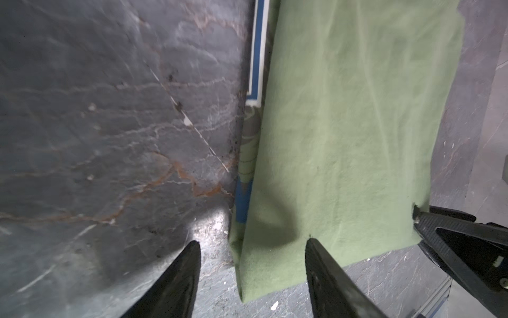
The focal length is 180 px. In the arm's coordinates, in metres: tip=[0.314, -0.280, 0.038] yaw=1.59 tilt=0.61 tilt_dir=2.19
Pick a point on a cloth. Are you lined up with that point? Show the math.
Cloth: pixel (366, 58)
Going straight down, the gripper lands at: (238, 239)
Offset right in the image ≈ 0.079 m
Offset up in the image ≈ 0.104 m
Image right, in the arm's axes = (cos(yaw), sin(yaw)) = (cos(1.59), sin(1.59)) = (-0.019, 1.000)
Image up, in the arm's axes = (-sin(yaw), cos(yaw)) = (-1.000, -0.019)
Move = offset right · image right + offset up · image up = 0.079 · (-0.019, 1.000) + 0.104 · (-1.000, -0.019) = (-0.106, 0.077) m
New position = tip + move = (0.314, -0.280) + (-0.106, 0.077) = (0.208, -0.203) m
Distance to move = √((-0.106)² + 0.077²) = 0.131 m
Lined up (within 0.02 m)? 0.131 ≥ 0.02, so no
